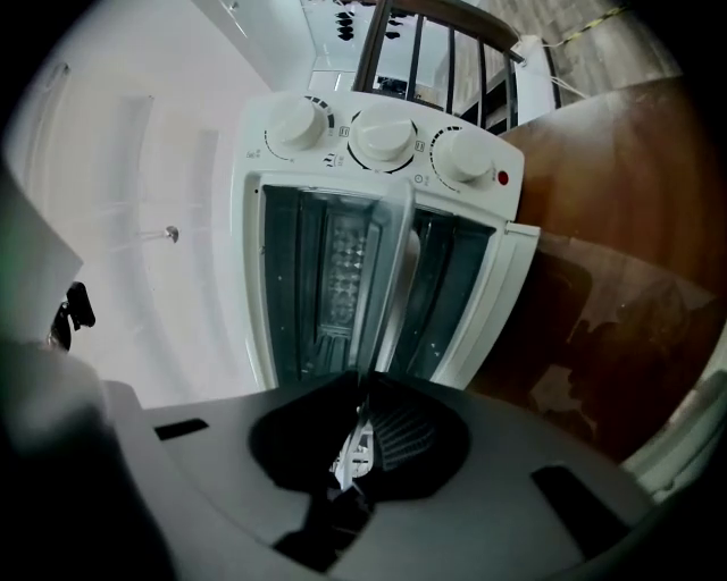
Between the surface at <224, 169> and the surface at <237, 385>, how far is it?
16.8 feet
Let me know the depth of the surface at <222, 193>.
8.4 feet
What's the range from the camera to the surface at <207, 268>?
8.7 feet
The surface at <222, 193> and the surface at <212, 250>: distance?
3.7 feet
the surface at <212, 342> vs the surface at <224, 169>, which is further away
The surface at <212, 342>
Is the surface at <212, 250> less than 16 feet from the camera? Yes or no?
Yes
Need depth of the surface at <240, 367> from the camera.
12.4 feet
